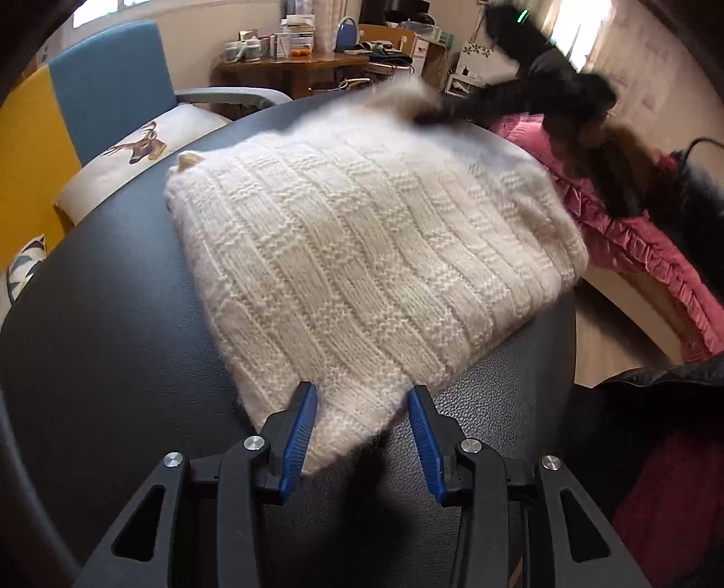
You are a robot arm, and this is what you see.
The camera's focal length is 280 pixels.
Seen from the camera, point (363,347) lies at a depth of 12.1cm.
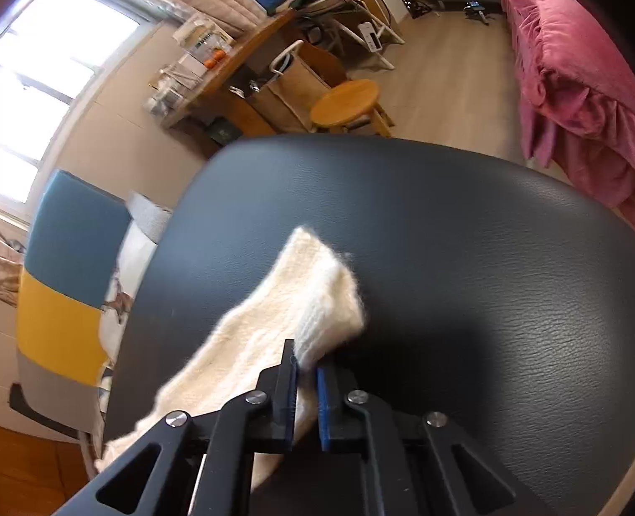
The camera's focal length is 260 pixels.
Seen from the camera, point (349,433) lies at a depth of 6.4cm.
